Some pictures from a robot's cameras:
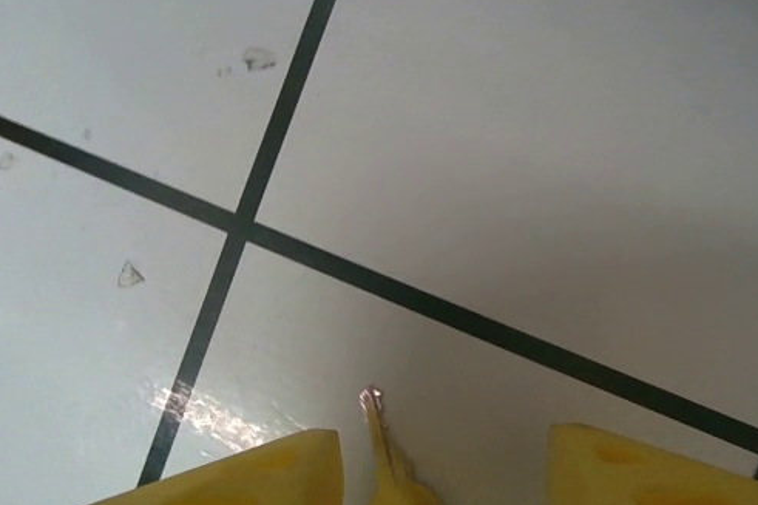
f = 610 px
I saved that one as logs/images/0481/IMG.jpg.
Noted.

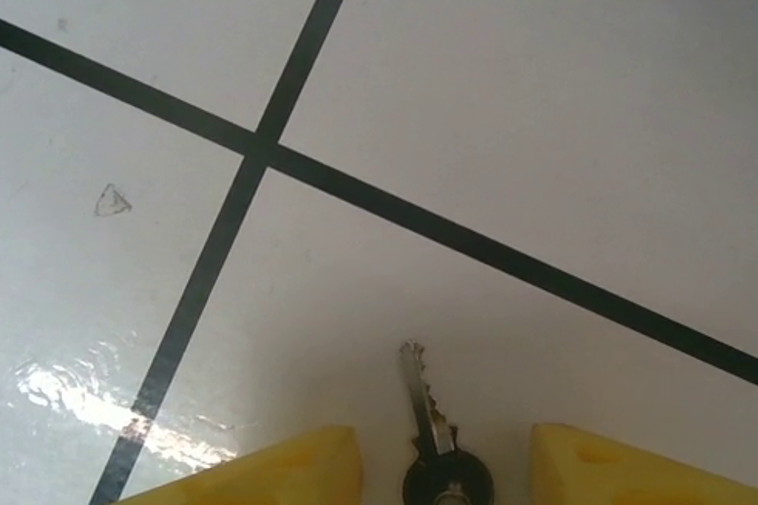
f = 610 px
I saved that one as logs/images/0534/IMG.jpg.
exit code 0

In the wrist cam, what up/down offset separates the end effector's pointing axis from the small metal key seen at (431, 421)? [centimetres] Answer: Aligning the fingers with the small metal key seen at (431, 421), as seen in the wrist camera, takes a vertical move of 0.4 cm up.
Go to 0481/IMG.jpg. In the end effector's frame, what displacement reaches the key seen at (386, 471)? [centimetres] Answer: For the tool tip to get to the key seen at (386, 471), move it 1.0 cm to the left, 1.4 cm down and 1.0 cm forward.
